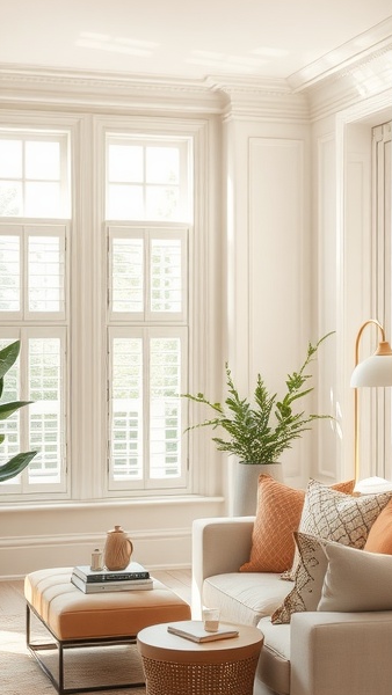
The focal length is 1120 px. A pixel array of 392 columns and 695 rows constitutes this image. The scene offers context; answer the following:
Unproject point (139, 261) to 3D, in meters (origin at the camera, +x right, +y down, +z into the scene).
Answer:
(-0.36, -0.55, 7.20)

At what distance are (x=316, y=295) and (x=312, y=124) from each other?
43.2 inches

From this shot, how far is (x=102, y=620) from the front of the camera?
4.40m

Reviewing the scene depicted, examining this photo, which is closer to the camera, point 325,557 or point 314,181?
point 325,557

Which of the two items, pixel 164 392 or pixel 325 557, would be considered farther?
pixel 164 392

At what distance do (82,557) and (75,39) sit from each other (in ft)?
10.1

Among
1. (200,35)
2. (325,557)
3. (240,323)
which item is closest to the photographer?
(325,557)

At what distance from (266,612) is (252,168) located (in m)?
3.82

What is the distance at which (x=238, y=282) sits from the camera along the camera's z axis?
7.12 metres

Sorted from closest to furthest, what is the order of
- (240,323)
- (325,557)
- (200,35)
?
(325,557) → (200,35) → (240,323)

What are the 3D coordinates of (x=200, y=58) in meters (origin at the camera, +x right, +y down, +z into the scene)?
(0.02, -1.65, 6.51)

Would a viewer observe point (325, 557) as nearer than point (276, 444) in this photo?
Yes

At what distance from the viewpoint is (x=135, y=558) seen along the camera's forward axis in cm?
706

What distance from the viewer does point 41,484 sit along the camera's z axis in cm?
701

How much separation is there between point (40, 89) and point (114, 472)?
240 cm

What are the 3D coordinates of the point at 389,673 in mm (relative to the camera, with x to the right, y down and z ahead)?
(555, 938, 3171)

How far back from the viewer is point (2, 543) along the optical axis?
22.3 feet

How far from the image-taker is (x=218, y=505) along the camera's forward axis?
7238 mm

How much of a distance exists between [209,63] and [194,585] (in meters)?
3.11

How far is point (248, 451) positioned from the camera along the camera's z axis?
640cm

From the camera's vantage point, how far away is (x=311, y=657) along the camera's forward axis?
3120mm

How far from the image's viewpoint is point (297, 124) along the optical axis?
7253 mm

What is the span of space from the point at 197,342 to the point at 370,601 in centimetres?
417
